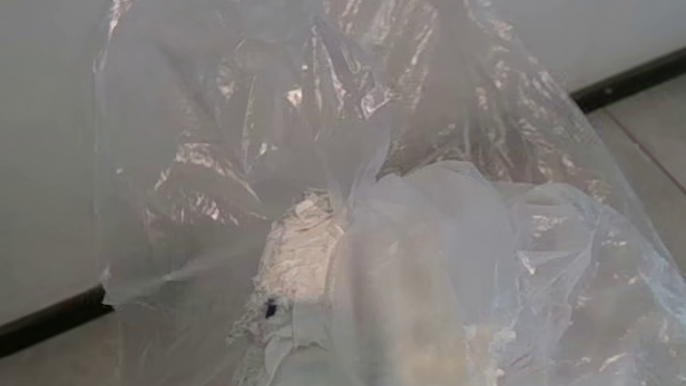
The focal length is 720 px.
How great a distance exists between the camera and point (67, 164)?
66.8 centimetres

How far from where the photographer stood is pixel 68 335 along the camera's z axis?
824 millimetres

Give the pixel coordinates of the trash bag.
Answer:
[461, 327]

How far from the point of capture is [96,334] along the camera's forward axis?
82.6cm

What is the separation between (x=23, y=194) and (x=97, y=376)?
0.246 meters

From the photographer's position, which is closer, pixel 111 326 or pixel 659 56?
pixel 111 326

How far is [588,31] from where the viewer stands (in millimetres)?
919

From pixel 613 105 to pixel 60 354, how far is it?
0.802m

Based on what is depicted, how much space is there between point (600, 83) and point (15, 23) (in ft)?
2.494

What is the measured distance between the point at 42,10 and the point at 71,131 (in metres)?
0.126

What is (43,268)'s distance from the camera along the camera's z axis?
754 mm

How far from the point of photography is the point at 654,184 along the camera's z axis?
0.964m

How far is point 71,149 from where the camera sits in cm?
65.8

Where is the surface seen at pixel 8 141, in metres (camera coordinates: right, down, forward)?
(-0.293, -0.045, 0.617)

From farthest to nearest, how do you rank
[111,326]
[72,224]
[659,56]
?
[659,56], [111,326], [72,224]

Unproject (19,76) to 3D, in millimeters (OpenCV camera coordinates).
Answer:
(-263, -95, 579)

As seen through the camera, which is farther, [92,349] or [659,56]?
[659,56]

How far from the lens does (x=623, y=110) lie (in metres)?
1.042
